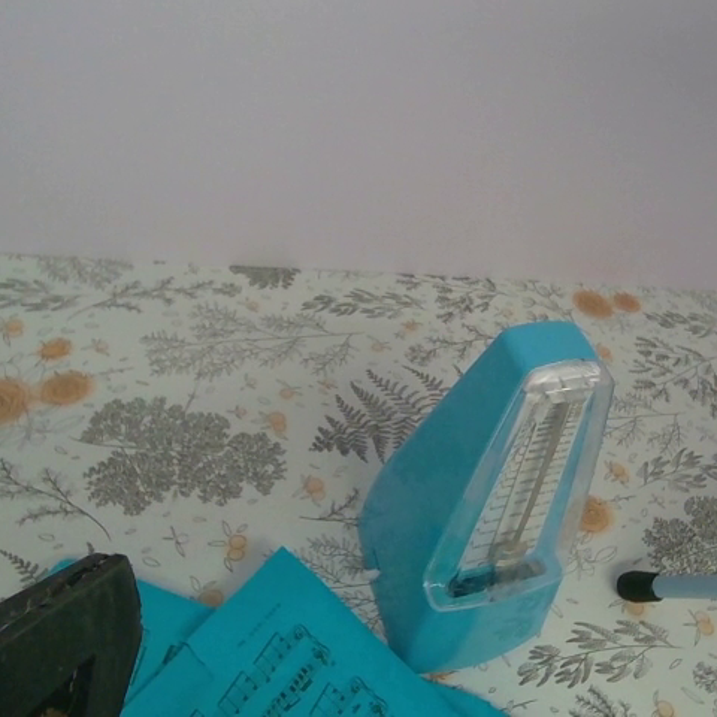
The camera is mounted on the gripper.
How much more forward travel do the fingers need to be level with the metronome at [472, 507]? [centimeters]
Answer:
Estimated 16.6 cm.
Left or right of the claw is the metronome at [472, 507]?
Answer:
Right, that's it.
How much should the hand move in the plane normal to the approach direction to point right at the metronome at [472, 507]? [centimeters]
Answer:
You'd move 1.5 cm right and 11.4 cm down.
